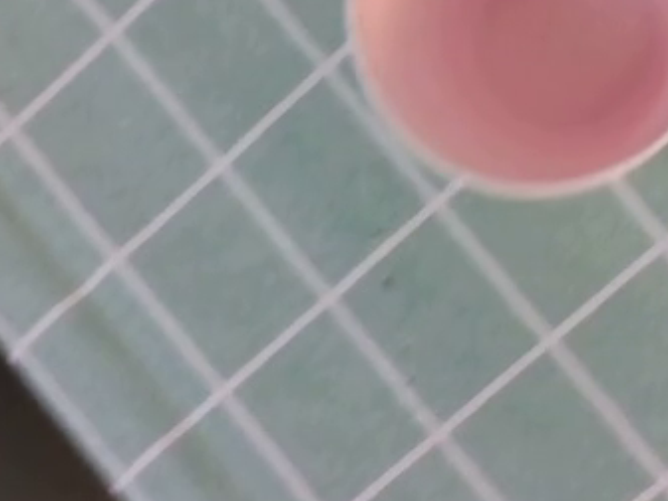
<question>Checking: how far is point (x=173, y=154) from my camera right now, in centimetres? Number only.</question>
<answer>35.1</answer>
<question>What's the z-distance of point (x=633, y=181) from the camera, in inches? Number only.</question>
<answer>12.5</answer>
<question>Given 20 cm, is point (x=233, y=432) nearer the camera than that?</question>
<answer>no</answer>
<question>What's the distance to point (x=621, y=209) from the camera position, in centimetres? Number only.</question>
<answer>31.9</answer>
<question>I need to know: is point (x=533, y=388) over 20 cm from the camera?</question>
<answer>yes</answer>
